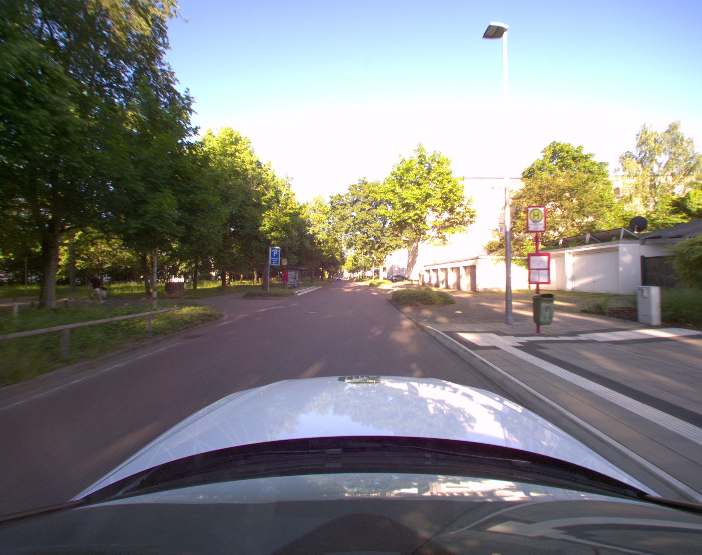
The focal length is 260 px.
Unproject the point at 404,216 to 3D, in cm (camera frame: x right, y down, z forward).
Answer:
(242, -290, 1301)

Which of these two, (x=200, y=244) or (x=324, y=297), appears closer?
(x=200, y=244)

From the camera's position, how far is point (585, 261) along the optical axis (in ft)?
46.6

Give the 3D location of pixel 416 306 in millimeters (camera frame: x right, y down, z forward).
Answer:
(2865, 1436, 12379)

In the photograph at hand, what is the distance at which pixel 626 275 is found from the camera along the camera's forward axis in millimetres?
12193

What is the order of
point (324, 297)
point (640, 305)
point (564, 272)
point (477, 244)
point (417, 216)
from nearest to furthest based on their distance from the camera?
point (640, 305), point (417, 216), point (564, 272), point (324, 297), point (477, 244)

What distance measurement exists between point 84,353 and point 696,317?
544 inches

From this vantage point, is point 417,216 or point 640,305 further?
point 417,216

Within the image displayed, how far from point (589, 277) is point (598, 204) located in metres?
12.0

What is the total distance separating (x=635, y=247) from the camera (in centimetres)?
1218

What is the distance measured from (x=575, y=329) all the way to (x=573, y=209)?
2005 centimetres

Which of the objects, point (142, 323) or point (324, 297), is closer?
point (142, 323)

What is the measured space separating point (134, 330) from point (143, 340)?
0.59 metres

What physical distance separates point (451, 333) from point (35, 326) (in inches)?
386

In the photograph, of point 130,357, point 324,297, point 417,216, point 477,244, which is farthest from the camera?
point 477,244

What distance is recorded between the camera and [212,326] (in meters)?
9.13

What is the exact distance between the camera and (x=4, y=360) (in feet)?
14.6

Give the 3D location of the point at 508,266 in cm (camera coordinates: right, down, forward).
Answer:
(448, -27, 769)

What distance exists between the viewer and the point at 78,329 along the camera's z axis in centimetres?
609

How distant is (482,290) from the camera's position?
18.1m

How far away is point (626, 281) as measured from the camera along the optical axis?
1219 centimetres

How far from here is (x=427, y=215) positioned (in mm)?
12523

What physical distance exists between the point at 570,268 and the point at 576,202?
1380 cm
